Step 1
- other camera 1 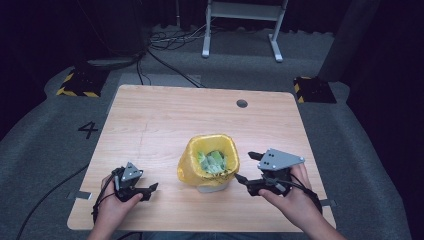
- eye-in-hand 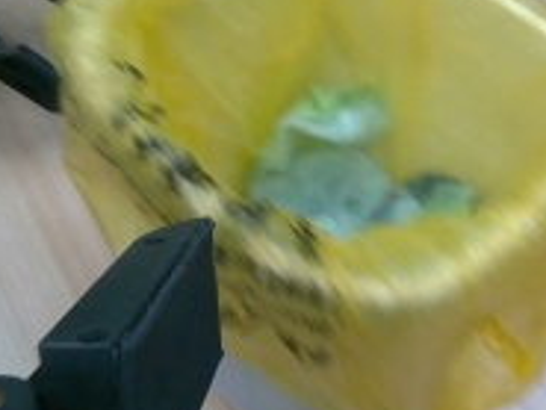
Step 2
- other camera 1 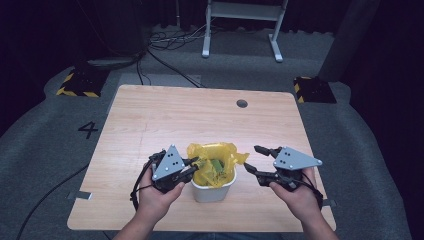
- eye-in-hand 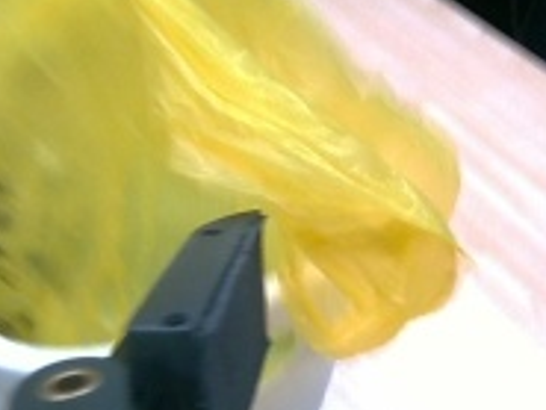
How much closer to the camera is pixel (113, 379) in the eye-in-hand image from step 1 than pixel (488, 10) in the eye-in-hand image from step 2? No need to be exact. 154cm
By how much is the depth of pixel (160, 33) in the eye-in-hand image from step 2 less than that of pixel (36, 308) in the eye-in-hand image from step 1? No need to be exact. 17cm
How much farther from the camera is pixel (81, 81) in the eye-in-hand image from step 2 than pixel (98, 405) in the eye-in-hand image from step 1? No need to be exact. 8cm
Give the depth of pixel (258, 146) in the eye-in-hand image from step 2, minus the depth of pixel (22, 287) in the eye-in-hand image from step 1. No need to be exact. -17cm
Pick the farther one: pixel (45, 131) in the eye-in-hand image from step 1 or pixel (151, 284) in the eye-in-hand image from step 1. pixel (45, 131) in the eye-in-hand image from step 1
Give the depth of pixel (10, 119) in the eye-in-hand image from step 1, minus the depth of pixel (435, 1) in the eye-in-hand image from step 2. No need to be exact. -30cm
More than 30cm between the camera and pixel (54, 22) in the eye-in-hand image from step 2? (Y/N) N
